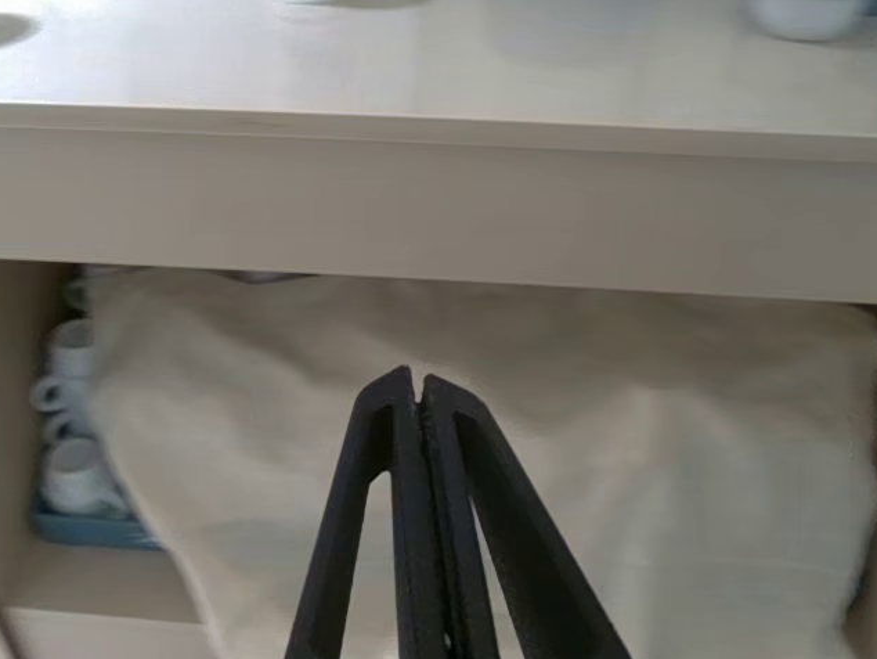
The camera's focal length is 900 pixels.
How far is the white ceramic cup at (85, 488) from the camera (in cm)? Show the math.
Physical size ≈ 7.5 cm
Edges: (85, 439), (85, 515)
Size in the image = 515 - 439 = 76 px
Depth = focal length · physical size / size in the image = 900 · 7.5 / 76 = 88.8 cm
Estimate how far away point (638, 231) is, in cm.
51.4
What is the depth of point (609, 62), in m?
0.534
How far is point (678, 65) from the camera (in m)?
0.530
